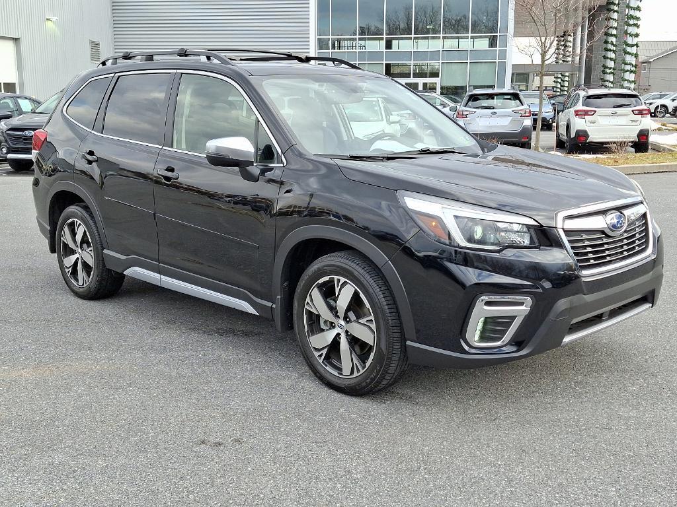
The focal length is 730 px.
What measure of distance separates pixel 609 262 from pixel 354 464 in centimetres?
160

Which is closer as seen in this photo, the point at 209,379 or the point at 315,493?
the point at 315,493

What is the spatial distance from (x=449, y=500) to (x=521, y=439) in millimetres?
663

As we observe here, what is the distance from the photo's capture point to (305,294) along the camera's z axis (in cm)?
390

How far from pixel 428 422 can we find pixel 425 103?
2.59 meters

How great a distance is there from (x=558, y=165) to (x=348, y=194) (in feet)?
4.74

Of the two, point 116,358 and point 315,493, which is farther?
point 116,358

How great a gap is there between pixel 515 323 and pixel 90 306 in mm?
3510

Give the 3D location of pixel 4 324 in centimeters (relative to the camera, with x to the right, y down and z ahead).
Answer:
(-236, 50, 515)

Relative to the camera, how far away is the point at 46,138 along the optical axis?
5742 millimetres

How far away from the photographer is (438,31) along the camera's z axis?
3506 centimetres

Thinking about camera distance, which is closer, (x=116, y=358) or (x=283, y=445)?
(x=283, y=445)

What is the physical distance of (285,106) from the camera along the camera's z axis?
14.0ft

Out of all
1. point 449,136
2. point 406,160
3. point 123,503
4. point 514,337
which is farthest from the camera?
point 449,136

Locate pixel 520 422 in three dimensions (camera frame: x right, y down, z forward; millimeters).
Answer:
(886, 825, 3545)

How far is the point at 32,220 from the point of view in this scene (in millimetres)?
9398

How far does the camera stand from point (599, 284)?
3486 millimetres

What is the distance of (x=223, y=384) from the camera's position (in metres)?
4.05

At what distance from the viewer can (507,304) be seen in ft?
10.9

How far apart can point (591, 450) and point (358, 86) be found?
8.96 feet

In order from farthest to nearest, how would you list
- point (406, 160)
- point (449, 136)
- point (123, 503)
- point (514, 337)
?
point (449, 136) → point (406, 160) → point (514, 337) → point (123, 503)

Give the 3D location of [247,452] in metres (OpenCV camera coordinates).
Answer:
(-0.40, 0.89, 3.25)

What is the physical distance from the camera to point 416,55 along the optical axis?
35469 millimetres
